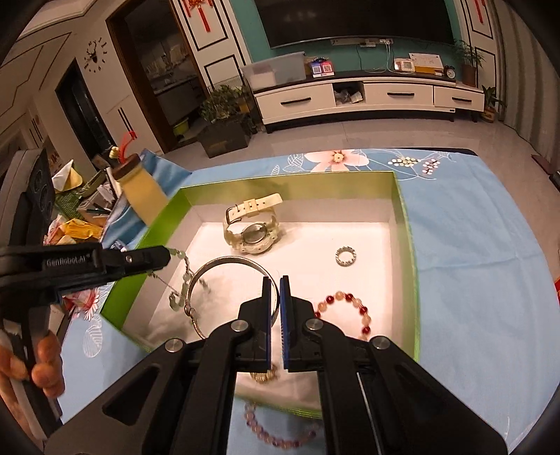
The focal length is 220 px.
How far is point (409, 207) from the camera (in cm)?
24.0
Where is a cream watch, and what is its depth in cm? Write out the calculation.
Location: (257, 237)
Opposite edges: (248, 199), (261, 252)
Size in the image = sqrt((261 - 248)^2 + (252 - 199)^2) = 55 px
True size ≈ 6.2 cm
Distance from the camera = focal length * true size / size in the image = 220 * 6.2 / 55 = 24.8 cm
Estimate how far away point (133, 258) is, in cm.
13.2
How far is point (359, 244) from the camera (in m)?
0.224
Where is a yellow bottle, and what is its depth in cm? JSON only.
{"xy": [142, 191], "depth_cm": 32.9}
